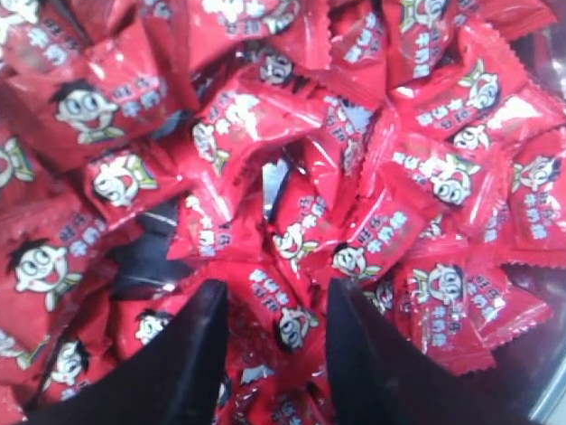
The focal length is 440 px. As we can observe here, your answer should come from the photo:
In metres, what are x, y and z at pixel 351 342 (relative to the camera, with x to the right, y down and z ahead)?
(0.014, 0.026, 0.092)

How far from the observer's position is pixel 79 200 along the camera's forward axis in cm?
11.7

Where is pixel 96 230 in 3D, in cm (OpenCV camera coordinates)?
(-5.0, 0.5, 12.0)

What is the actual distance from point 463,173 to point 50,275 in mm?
116

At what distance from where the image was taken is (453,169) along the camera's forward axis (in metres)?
0.132

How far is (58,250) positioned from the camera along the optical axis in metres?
0.112

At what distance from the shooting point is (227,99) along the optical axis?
4.42 inches

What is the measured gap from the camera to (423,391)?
0.230ft

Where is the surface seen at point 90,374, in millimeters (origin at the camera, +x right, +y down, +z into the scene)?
(-53, 44, 125)

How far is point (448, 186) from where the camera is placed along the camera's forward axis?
0.133 m

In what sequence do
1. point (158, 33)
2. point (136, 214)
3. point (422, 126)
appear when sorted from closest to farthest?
point (158, 33) → point (136, 214) → point (422, 126)

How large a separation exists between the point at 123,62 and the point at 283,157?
54 mm

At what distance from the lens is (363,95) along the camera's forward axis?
13.5 centimetres

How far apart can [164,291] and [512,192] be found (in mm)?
118

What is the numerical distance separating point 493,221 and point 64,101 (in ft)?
0.437

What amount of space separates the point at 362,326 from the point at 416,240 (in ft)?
0.207

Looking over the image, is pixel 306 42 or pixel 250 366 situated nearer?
pixel 306 42

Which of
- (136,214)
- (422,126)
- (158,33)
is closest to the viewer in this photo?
(158,33)

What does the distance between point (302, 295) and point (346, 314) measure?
0.133ft

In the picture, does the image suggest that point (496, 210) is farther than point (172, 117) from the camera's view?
Yes

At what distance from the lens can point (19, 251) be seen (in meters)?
0.107

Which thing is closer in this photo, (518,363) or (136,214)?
(136,214)

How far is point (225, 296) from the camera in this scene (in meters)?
0.107
